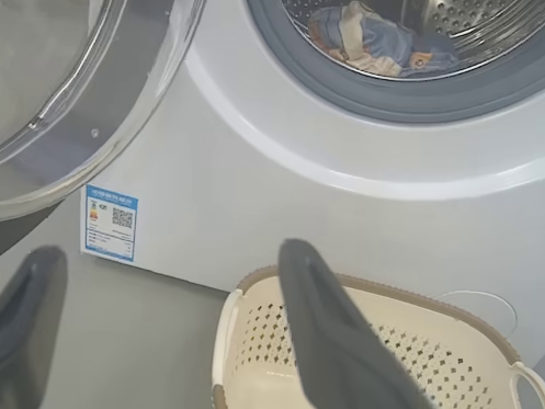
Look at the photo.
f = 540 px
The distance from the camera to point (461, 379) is 574 millimeters.
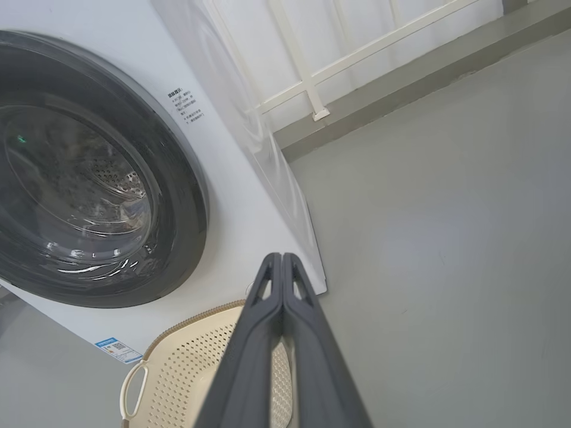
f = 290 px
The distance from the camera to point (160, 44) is 334 millimeters.
